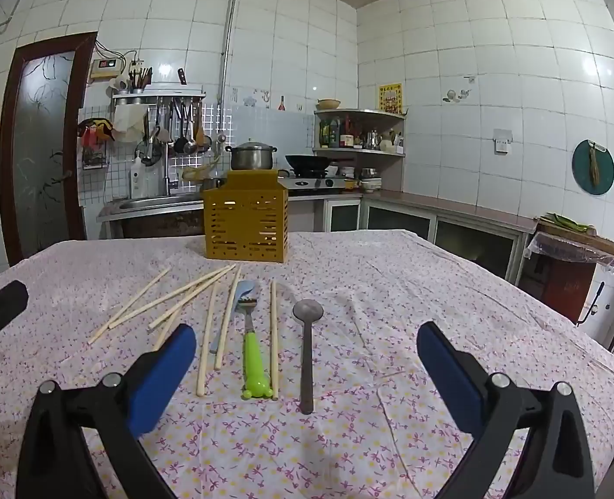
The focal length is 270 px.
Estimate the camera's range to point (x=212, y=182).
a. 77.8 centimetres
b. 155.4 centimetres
b. 155.4 centimetres
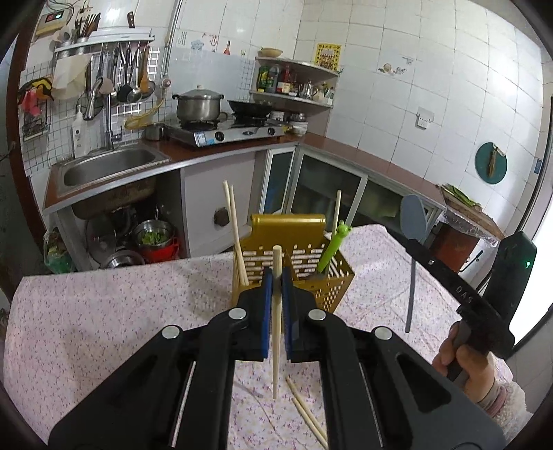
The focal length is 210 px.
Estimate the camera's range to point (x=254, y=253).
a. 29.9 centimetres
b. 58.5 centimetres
a. 29.9 centimetres
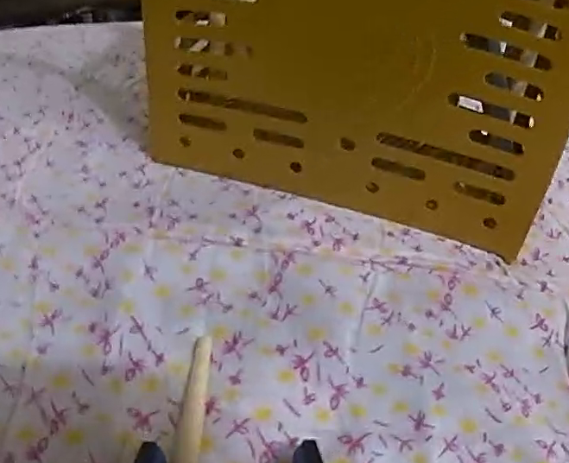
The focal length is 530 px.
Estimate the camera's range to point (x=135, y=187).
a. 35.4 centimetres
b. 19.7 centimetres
b. 19.7 centimetres
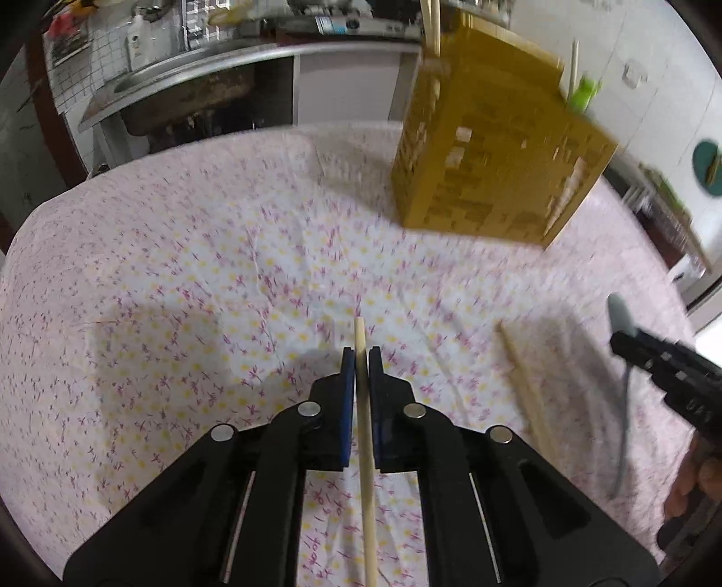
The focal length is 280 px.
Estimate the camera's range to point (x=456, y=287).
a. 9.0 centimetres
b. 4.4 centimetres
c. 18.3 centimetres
c. 18.3 centimetres
